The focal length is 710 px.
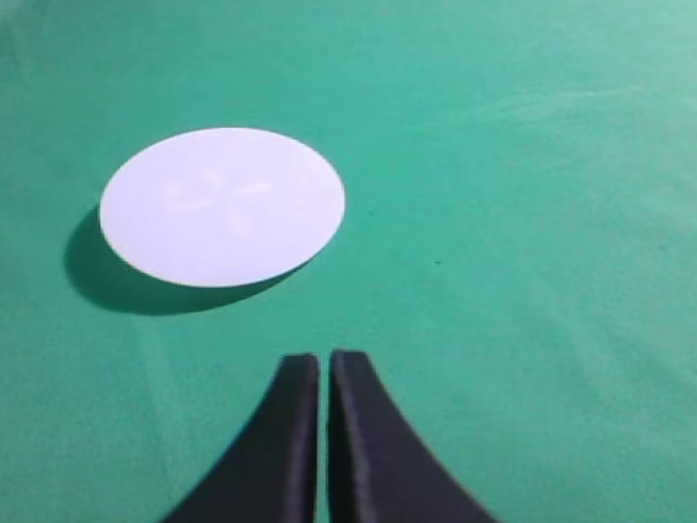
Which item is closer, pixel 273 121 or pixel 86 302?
pixel 86 302

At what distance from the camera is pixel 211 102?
43.0 centimetres

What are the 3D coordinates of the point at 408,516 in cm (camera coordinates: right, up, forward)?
(0.6, -2.6, 7.5)

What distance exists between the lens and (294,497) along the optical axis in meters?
0.077

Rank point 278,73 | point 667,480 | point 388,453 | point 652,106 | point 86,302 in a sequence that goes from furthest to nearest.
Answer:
point 278,73
point 652,106
point 86,302
point 667,480
point 388,453

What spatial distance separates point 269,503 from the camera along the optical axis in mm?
76

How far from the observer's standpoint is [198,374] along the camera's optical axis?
28.0 cm

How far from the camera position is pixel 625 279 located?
0.969 feet

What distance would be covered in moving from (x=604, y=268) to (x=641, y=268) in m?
0.014

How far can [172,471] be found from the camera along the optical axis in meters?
0.251

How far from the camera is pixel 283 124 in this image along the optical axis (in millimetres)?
404

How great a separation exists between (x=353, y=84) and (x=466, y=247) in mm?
158

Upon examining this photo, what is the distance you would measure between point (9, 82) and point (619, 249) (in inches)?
15.80

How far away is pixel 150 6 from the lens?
1.796 feet

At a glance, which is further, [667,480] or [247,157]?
[247,157]

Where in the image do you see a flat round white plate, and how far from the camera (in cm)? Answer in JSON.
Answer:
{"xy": [222, 207], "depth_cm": 34.3}

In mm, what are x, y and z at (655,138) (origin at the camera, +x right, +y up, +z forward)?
(151, 61, 360)

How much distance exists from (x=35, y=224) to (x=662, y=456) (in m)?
0.296
